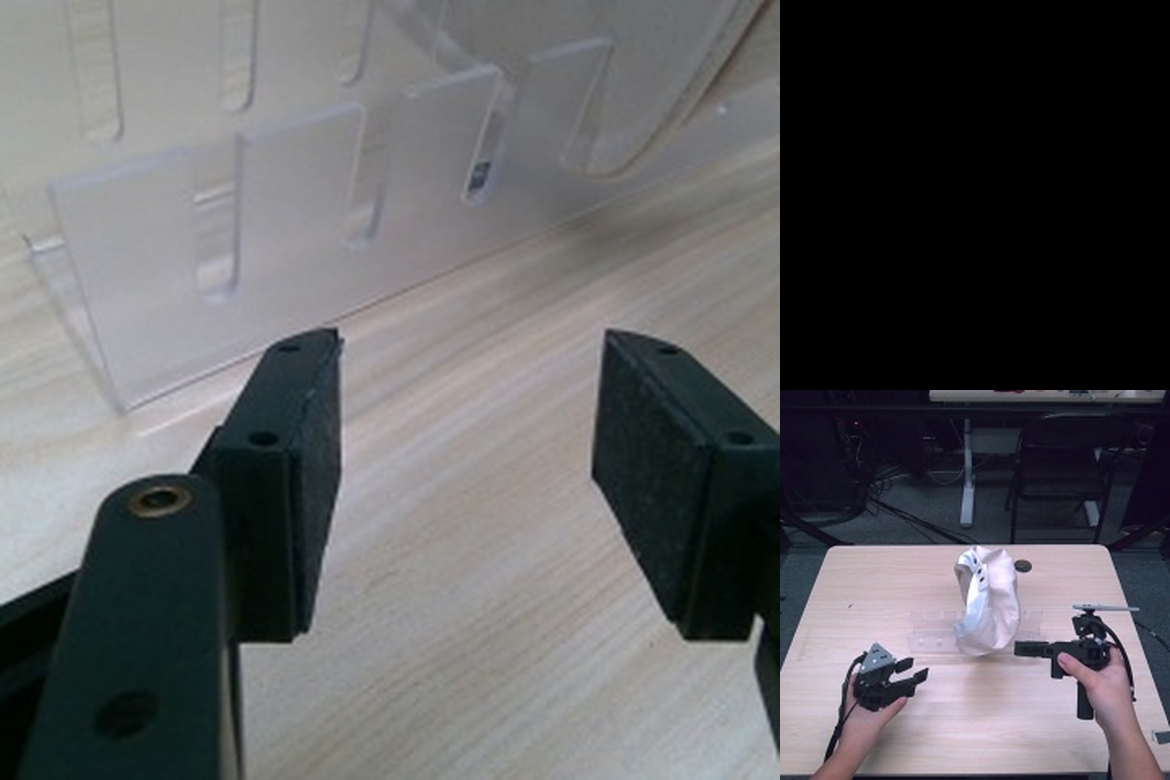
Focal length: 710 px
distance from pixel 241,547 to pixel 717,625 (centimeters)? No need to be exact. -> 6
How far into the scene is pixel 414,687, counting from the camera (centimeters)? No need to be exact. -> 15
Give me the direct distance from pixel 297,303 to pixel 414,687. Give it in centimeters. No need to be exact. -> 10
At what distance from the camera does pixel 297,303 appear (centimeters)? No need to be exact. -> 18
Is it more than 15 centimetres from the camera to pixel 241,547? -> No
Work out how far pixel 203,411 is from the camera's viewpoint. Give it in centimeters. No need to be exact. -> 18
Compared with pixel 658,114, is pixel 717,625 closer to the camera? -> Yes
